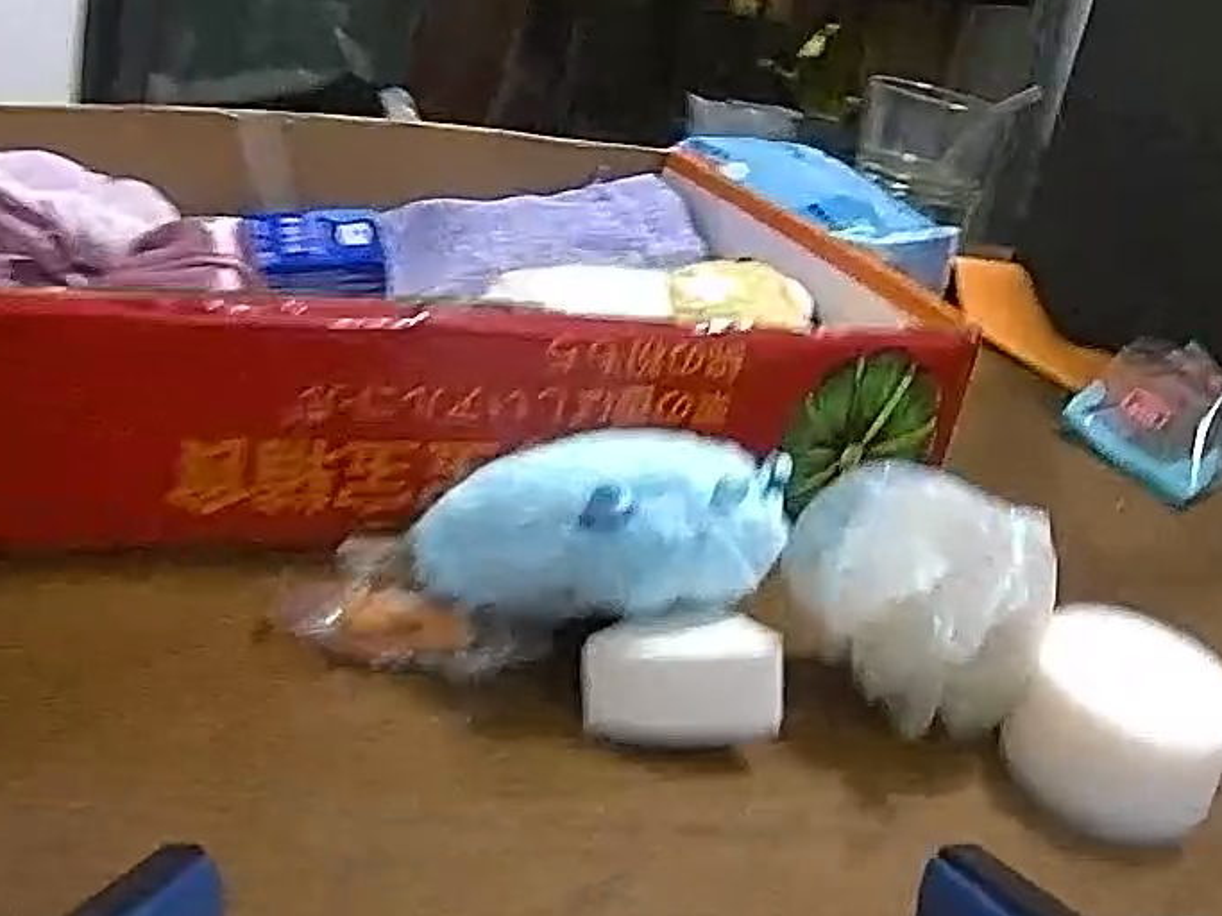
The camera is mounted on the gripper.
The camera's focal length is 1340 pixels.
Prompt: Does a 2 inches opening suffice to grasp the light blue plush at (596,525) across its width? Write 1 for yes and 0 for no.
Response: 1

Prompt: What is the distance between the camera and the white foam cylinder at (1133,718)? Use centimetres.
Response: Its depth is about 28.6 centimetres.

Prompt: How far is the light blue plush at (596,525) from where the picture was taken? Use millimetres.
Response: That's 284 millimetres.

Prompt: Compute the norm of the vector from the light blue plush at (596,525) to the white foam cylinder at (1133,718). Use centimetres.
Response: Close to 13.1 centimetres.

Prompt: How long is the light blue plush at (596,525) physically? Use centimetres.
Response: It's 8.5 centimetres long.

